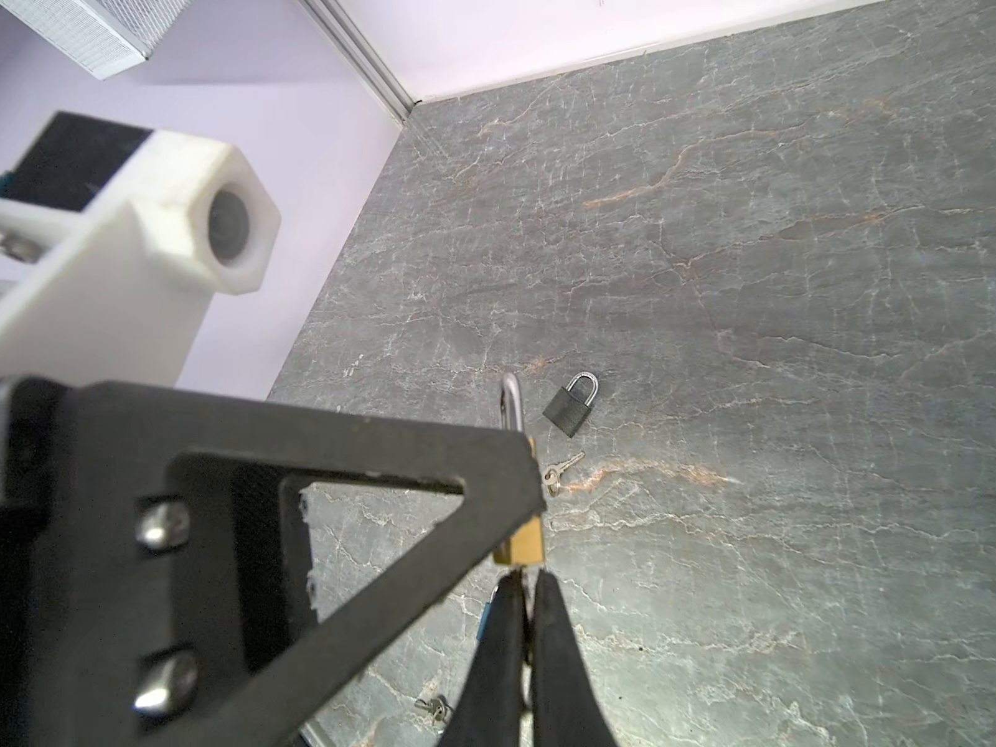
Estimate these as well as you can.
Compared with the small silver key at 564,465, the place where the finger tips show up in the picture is lower.
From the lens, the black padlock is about 34.6 cm away.
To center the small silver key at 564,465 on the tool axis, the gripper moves 3.6 cm right and 13.7 cm down.
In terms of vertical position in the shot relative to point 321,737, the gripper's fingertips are further up.
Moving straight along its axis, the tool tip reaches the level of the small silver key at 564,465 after 20.5 cm.
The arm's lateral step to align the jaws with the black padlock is 4.1 cm right.
